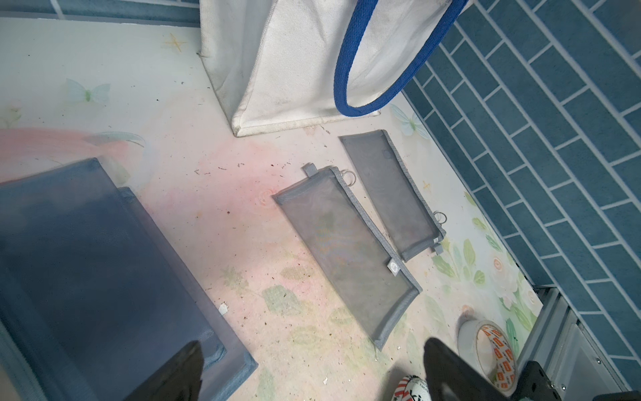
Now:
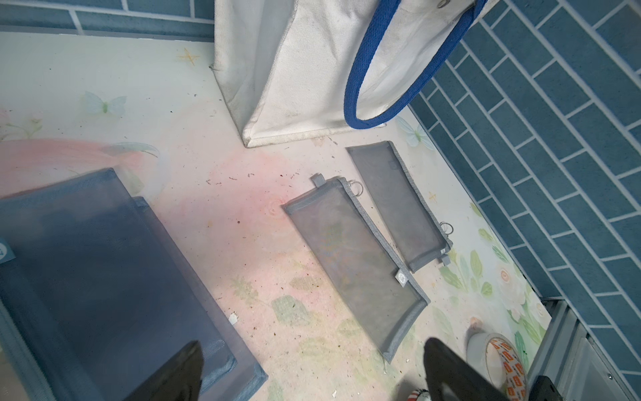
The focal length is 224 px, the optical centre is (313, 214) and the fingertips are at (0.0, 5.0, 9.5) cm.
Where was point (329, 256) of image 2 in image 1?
[320, 245]
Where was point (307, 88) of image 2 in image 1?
[296, 73]
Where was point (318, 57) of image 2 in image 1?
[306, 40]
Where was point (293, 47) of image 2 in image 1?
[279, 30]
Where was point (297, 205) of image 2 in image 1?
[288, 195]
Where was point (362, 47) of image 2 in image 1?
[350, 28]
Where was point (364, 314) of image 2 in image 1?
[355, 303]
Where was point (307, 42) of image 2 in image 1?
[294, 24]
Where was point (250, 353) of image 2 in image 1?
[240, 342]
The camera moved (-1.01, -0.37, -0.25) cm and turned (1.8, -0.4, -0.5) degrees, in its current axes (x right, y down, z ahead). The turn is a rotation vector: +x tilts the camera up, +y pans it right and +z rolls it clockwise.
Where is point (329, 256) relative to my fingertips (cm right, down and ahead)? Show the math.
Same point in image 1: (320, 245)
Lens distortion: small
Corrected for the turn = (320, 245) rotated by (-1.8, 0.4, 0.5) degrees = (321, 252)
Parallax in x = 321 - 329 = -8 px, too small to triangulate
Estimated depth ~ 31.5 cm
Right of the camera ~ 2.2 cm
Down from the camera ~ 5.4 cm
Offset = (right, down, depth) - fingertips = (2.2, 5.4, 31.5) - (0.0, 5.0, 9.5) = (2.2, 0.4, 22.0) cm
Would closing now pinch that exact spot? no
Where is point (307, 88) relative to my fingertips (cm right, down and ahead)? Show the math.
Same point in image 1: (296, 73)
Lens distortion: small
Corrected for the turn = (296, 73) rotated by (-1.8, 0.4, 0.5) degrees = (299, 83)
Parallax in x = 299 - 307 = -8 px, too small to triangulate
Estimated depth ~ 27.8 cm
Right of the camera ~ -0.7 cm
Down from the camera ~ -14.7 cm
Offset = (right, down, depth) - fingertips = (-0.7, -14.7, 27.8) - (0.0, 5.0, 9.5) = (-0.7, -19.7, 18.3) cm
Would closing now pinch that exact spot? no
